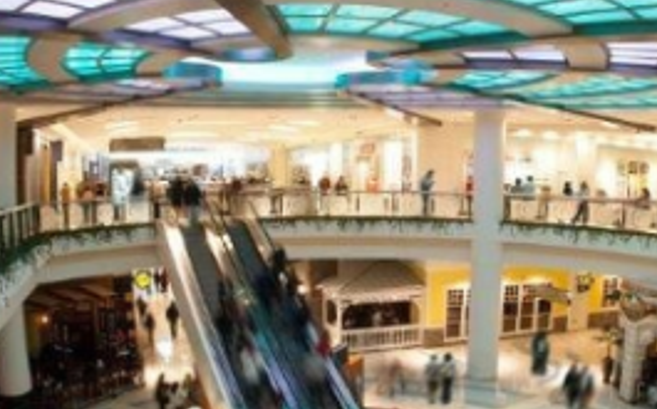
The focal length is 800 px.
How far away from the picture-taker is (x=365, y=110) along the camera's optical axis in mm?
25583

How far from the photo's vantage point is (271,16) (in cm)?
1286

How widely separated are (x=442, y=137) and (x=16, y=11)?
64.9 ft

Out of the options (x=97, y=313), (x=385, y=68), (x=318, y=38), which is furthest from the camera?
(x=97, y=313)

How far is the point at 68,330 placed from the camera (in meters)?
24.3

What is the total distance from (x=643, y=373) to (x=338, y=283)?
9.99 metres

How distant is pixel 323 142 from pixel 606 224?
25.1 m

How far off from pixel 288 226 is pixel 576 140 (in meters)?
12.9

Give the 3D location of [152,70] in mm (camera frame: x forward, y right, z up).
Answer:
(18247, -3782, 2852)

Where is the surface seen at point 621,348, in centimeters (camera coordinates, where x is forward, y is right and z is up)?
(2116, 810, -396)

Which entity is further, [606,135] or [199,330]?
[606,135]

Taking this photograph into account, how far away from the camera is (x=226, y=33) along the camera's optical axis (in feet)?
49.2

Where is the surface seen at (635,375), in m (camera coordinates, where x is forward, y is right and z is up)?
(20.16, 8.15, -4.51)

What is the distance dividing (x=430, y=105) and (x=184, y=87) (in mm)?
6786

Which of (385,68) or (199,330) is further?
(385,68)

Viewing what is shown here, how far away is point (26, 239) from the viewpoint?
1690 cm

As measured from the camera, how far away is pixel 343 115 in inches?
1062

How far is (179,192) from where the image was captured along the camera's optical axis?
2009 centimetres

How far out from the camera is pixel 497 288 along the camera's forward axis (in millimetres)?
22410

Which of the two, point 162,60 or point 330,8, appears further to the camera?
point 162,60

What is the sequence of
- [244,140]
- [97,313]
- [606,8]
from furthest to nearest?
[244,140] → [97,313] → [606,8]

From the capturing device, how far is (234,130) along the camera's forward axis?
36.7 meters

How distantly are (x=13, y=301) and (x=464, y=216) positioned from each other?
13.1m
